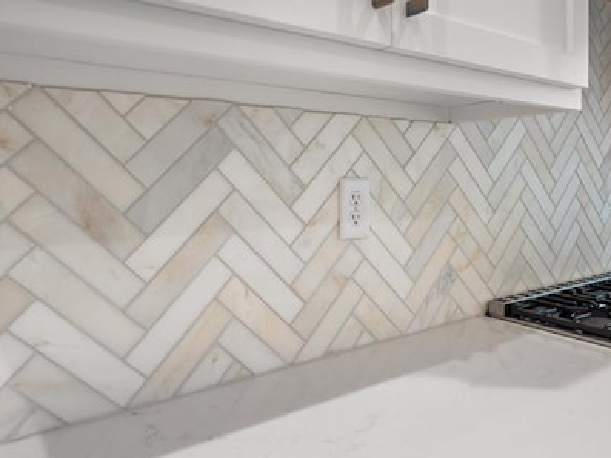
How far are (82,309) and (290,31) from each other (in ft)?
1.54

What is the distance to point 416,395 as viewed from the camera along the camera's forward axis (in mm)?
786

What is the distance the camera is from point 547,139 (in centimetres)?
139

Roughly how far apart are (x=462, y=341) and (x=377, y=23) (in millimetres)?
695

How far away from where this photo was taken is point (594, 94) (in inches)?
60.6

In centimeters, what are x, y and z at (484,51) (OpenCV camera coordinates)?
(25, -25, 70)

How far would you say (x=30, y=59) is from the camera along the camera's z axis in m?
0.65

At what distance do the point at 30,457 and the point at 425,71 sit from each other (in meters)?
0.70

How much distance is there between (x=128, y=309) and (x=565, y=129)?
1291 mm

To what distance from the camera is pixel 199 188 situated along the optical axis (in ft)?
2.67

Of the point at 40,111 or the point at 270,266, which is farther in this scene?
the point at 270,266

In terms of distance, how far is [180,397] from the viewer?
799mm

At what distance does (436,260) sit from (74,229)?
748 millimetres

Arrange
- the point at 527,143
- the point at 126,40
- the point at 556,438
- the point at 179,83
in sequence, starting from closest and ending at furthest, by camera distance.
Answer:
1. the point at 126,40
2. the point at 556,438
3. the point at 179,83
4. the point at 527,143

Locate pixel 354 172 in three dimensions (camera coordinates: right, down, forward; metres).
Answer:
(0.10, -0.11, 0.99)

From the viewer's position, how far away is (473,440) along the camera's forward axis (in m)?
0.64

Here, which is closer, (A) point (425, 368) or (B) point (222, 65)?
(B) point (222, 65)

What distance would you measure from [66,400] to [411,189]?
74 centimetres

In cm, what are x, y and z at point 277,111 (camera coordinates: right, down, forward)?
(-5, -21, 89)

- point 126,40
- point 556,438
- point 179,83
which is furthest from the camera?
point 179,83

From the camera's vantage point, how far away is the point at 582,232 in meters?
1.51

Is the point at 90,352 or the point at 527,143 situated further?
the point at 527,143

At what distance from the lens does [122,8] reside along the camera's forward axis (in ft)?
1.52
